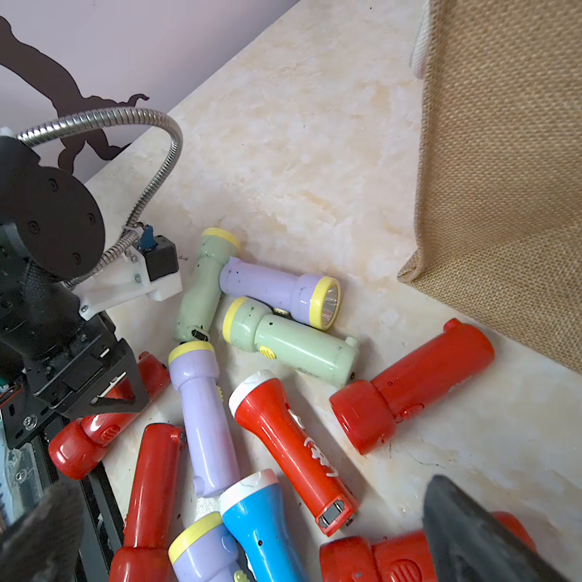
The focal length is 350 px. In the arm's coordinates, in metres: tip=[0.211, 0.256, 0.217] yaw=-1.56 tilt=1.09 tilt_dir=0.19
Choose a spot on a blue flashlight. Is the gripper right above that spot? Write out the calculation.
Blue flashlight: pixel (252, 512)
Spot straight below the gripper: (337, 535)
Gap right in the picture ≈ -0.056 m
Gap up in the picture ≈ 0.012 m
Picture right, in the arm's axes = (cos(yaw), sin(yaw)) = (cos(-1.56), sin(-1.56)) = (0.011, -1.000)
Picture up, in the arm's axes = (-sin(yaw), cos(yaw)) = (1.000, 0.011)
Move = gap right × picture right + gap up × picture up = -0.056 × (0.011, -1.000) + 0.012 × (1.000, 0.011) = (0.011, 0.056) m
Target = tip + move = (0.211, 0.256) + (0.011, 0.056) = (0.222, 0.312) m
Distance to move = √(0.011² + 0.056²) = 0.057 m
Lined up (within 0.02 m)? 0.057 ≥ 0.02, so no
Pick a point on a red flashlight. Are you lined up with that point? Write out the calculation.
Red flashlight: pixel (385, 401)
Spot straight below the gripper: (337, 535)
Gap right in the picture ≈ 0.044 m
Gap up in the picture ≈ 0.076 m
Picture right, in the arm's axes = (cos(yaw), sin(yaw)) = (cos(-1.56), sin(-1.56)) = (0.011, -1.000)
Picture up, in the arm's axes = (-sin(yaw), cos(yaw)) = (1.000, 0.011)
Move = gap right × picture right + gap up × picture up = 0.044 × (0.011, -1.000) + 0.076 × (1.000, 0.011) = (0.076, -0.043) m
Target = tip + move = (0.211, 0.256) + (0.076, -0.043) = (0.287, 0.213) m
Distance to move = √(0.076² + (-0.043)²) = 0.087 m
Lined up (within 0.02 m)? 0.087 ≥ 0.02, so no
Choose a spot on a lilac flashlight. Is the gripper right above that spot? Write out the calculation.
Lilac flashlight: pixel (308, 294)
Spot straight below the gripper: (337, 535)
Gap right in the picture ≈ -0.002 m
Gap up in the picture ≈ 0.167 m
Picture right, in the arm's axes = (cos(yaw), sin(yaw)) = (cos(-1.56), sin(-1.56)) = (0.011, -1.000)
Picture up, in the arm's axes = (-sin(yaw), cos(yaw)) = (1.000, 0.011)
Move = gap right × picture right + gap up × picture up = -0.002 × (0.011, -1.000) + 0.167 × (1.000, 0.011) = (0.167, 0.004) m
Target = tip + move = (0.211, 0.256) + (0.167, 0.004) = (0.378, 0.260) m
Distance to move = √(0.167² + 0.004²) = 0.167 m
Lined up (within 0.02 m)? 0.167 ≥ 0.02, so no
